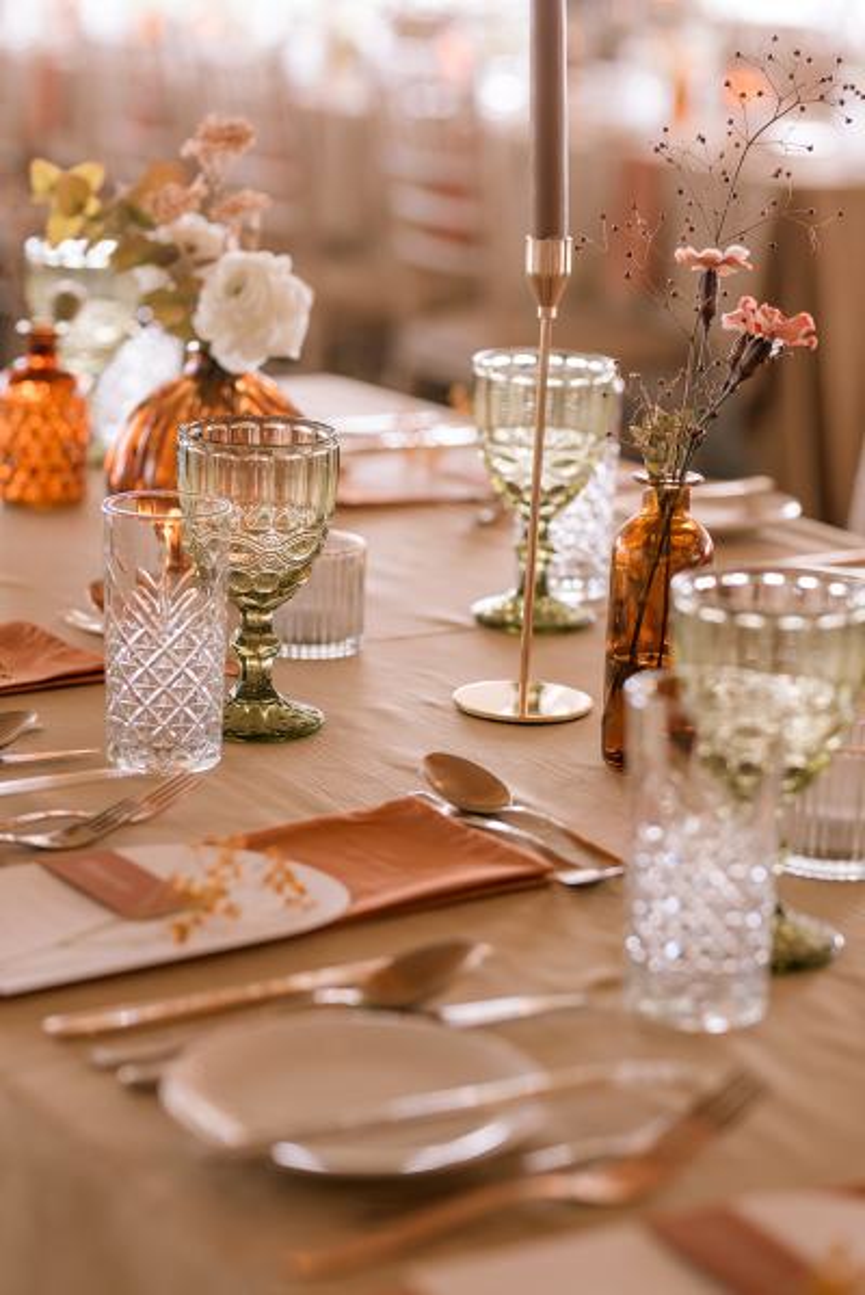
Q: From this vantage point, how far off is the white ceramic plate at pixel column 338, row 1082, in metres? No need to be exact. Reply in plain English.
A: The white ceramic plate at pixel column 338, row 1082 sits 1.37 metres from the camera.
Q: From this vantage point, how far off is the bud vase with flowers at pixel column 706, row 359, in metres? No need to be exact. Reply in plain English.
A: The bud vase with flowers at pixel column 706, row 359 sits 1.84 metres from the camera.
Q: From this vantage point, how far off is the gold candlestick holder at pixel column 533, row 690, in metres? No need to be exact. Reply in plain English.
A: The gold candlestick holder at pixel column 533, row 690 sits 2.00 metres from the camera.
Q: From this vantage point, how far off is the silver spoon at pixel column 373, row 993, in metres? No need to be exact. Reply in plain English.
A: The silver spoon at pixel column 373, row 993 sits 1.46 metres from the camera.
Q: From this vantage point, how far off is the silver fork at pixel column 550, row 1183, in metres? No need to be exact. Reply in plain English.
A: The silver fork at pixel column 550, row 1183 sits 1.31 metres from the camera.
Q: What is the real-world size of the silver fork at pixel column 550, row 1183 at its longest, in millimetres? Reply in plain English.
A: In real life, the silver fork at pixel column 550, row 1183 is about 189 millimetres long.
